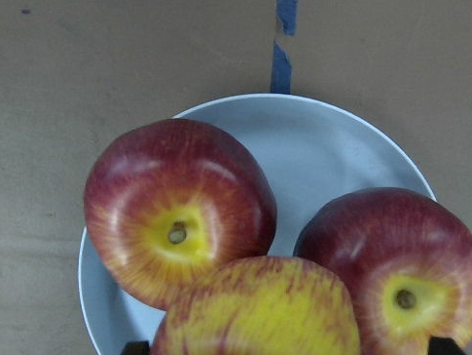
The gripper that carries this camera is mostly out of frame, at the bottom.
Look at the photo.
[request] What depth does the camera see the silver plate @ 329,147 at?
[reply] 8.8in
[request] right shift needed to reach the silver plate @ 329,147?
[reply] yep
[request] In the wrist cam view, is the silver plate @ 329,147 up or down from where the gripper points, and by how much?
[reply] 2.8in up
